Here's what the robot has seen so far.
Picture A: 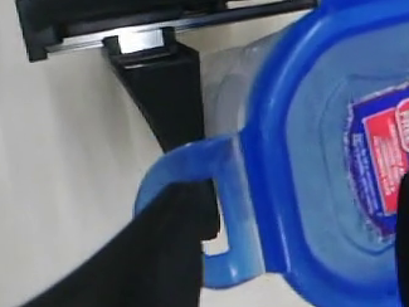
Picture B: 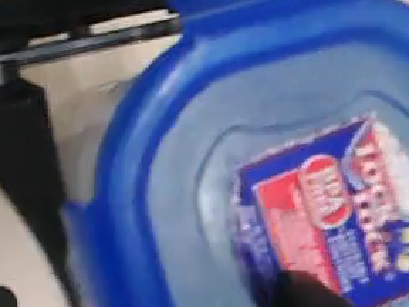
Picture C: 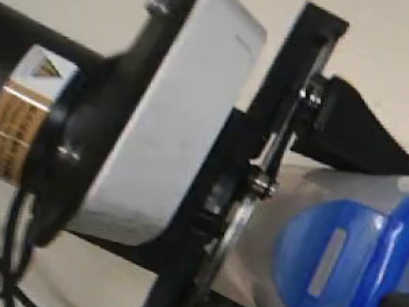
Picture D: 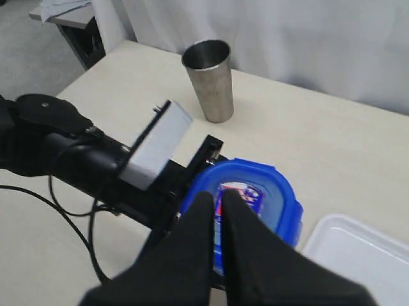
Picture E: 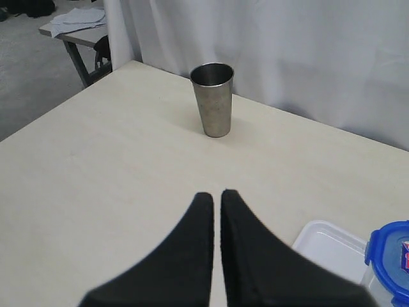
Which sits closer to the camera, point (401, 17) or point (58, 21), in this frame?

Point (401, 17).

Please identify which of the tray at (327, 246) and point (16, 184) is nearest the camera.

The tray at (327, 246).

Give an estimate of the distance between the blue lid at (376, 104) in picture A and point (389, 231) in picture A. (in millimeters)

Approximately 33 mm.

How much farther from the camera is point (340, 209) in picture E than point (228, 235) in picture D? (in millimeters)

462 mm.

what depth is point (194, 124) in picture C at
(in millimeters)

Approximately 170 mm.

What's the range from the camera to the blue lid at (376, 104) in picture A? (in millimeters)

Approximately 154 mm.

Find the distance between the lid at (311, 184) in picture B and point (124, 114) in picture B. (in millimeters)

Approximately 36 mm.

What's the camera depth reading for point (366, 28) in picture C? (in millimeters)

Approximately 367 mm.

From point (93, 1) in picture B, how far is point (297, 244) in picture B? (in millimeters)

Approximately 77 mm.

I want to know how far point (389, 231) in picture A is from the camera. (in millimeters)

Approximately 159 mm.

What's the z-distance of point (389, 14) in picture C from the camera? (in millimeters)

Approximately 365 mm.

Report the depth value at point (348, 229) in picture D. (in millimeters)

Approximately 465 mm.

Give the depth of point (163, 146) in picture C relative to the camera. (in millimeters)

Approximately 167 mm.

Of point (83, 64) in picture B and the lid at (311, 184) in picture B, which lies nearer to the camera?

The lid at (311, 184) in picture B.

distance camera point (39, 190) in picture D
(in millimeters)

Approximately 635 mm.

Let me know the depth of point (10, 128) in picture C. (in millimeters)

Approximately 185 mm.

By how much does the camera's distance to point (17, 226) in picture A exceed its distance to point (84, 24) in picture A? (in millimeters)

Approximately 110 mm.

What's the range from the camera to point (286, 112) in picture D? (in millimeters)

Approximately 643 mm.

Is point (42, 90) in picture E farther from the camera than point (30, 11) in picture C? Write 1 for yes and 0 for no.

1

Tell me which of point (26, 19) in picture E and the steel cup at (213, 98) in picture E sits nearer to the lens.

The steel cup at (213, 98) in picture E.

